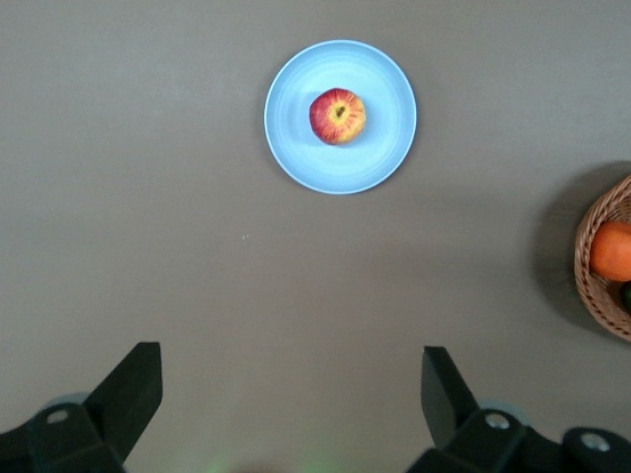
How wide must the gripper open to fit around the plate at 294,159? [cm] approximately 20.0 cm
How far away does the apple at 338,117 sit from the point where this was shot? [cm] approximately 53.2 cm
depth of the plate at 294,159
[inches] approximately 23.6 in
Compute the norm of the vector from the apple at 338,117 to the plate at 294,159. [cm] approximately 9.9 cm
